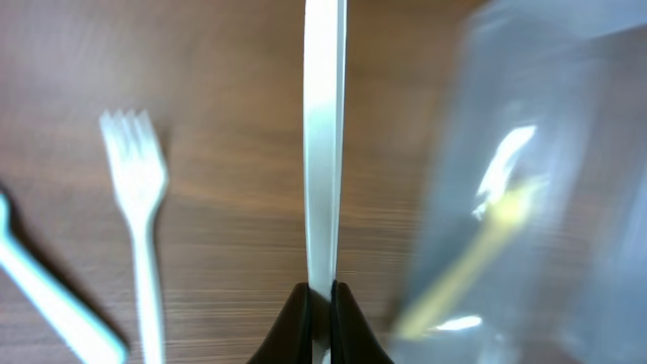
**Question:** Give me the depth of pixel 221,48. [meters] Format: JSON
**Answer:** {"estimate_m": 0.193}

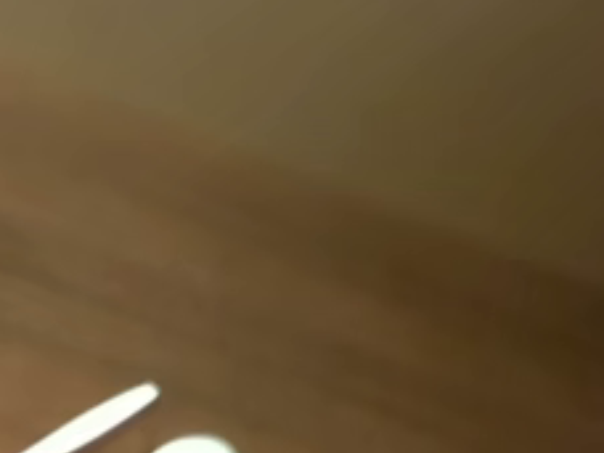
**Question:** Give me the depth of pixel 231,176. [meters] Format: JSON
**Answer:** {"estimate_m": 0.615}

